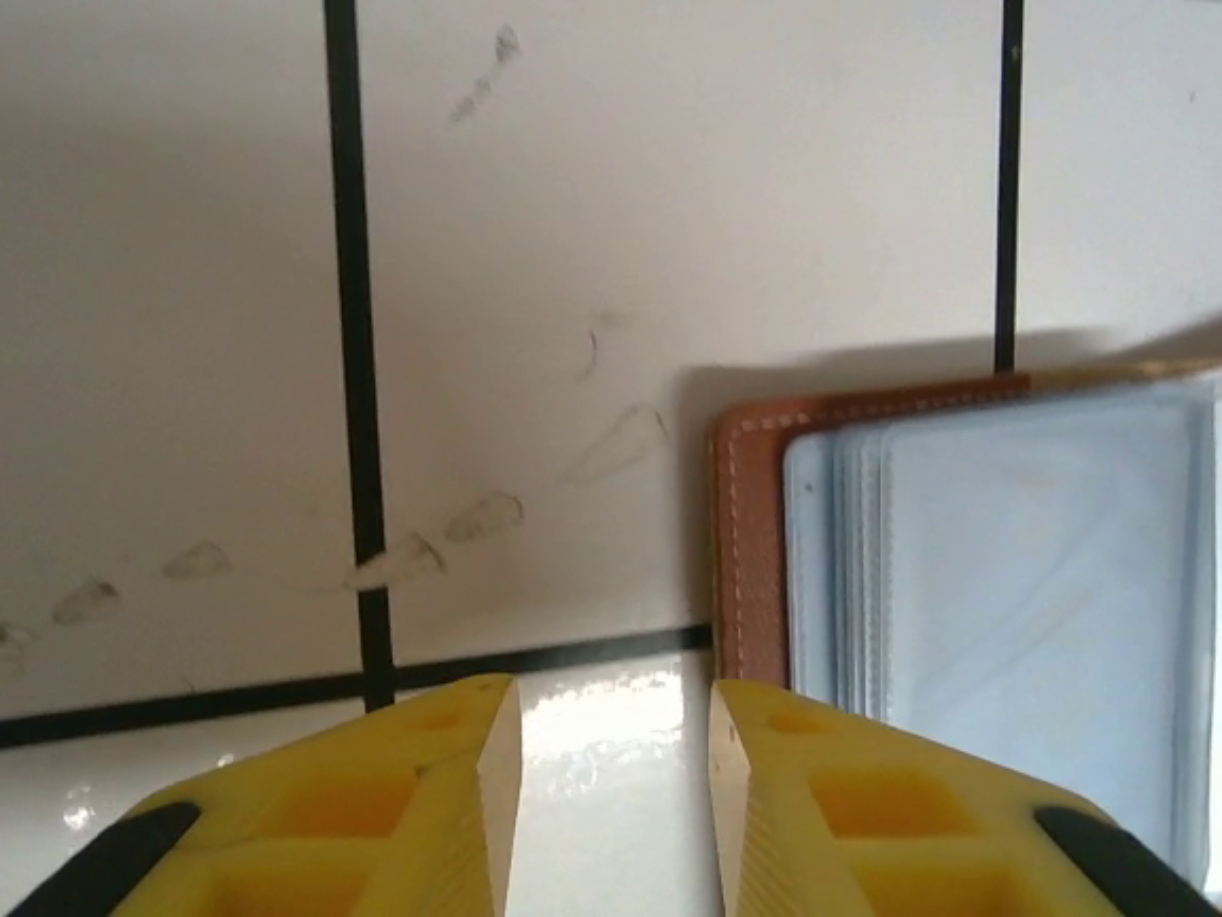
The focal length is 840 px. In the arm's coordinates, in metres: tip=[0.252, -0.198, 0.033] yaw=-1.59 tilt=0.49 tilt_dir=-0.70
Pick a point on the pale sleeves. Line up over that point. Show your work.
Pale sleeves: pixel (1010, 599)
Where the gripper would land: (556, 642)
Error right in the picture ≈ 0.065 m
Error up in the picture ≈ 0.004 m
Picture right, in the arm's axes = (cos(yaw), sin(yaw)) = (cos(-1.59), sin(-1.59)) = (-0.019, -1.000)
Picture up, in the arm's axes = (-sin(yaw), cos(yaw)) = (1.000, -0.019)
Move = error right × picture right + error up × picture up = 0.065 × (-0.019, -1.000) + 0.004 × (1.000, -0.019) = (0.003, -0.065) m
New position = tip + move = (0.252, -0.198) + (0.003, -0.065) = (0.255, -0.263) m
Distance to move = √(0.003² + (-0.065)²) = 0.065 m
Lined up to begin with (within 0.02 m)? 0.065 ≥ 0.02, so no
